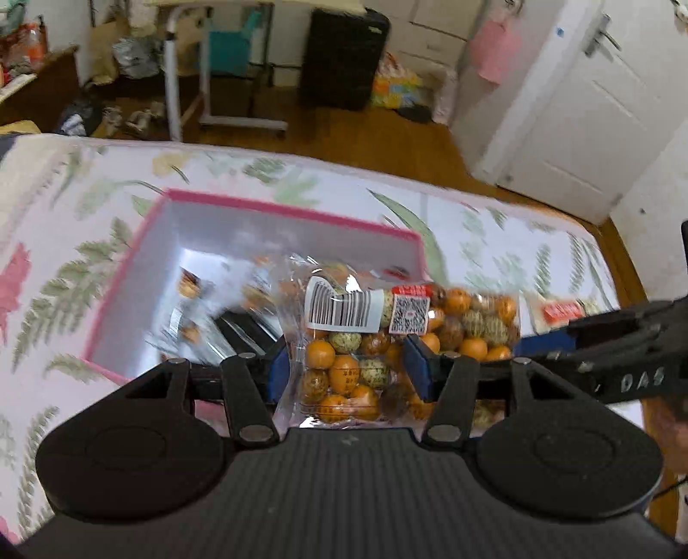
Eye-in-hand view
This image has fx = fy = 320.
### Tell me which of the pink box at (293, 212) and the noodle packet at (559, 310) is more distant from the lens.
the noodle packet

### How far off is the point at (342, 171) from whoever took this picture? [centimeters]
55.0 cm

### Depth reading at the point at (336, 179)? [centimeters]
53.3 cm

